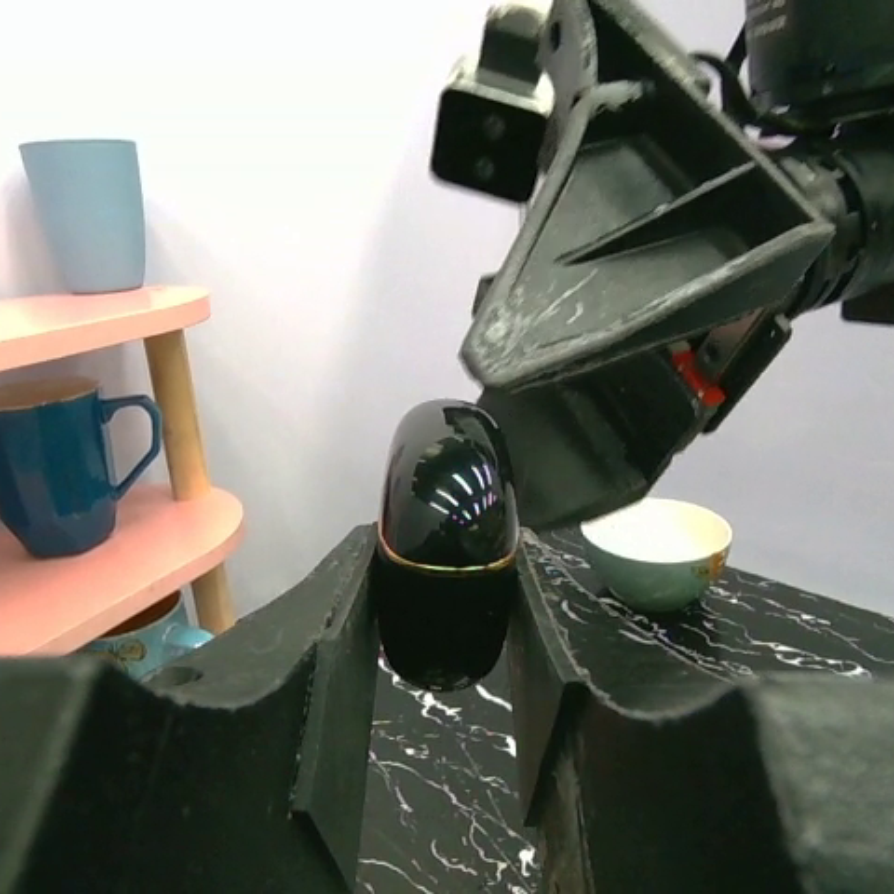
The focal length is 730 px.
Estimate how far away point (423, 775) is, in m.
0.553
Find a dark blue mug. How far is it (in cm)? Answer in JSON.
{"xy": [41, 438], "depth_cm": 45.6}
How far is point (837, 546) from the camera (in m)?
0.810
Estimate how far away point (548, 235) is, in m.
0.158
